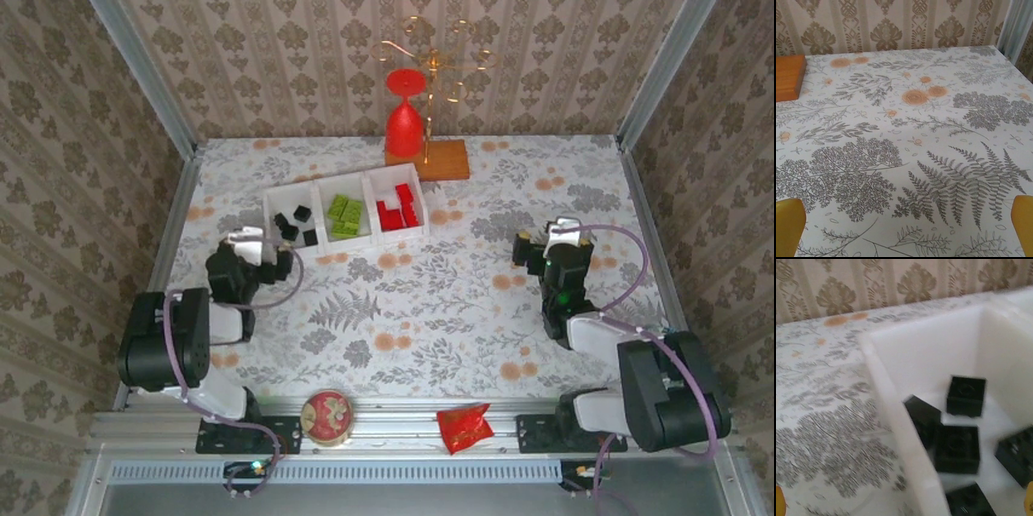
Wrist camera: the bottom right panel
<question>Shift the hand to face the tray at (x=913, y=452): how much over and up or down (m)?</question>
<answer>0.004 to the right, then 0.006 up</answer>
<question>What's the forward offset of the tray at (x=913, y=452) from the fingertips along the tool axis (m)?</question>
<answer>0.020</answer>
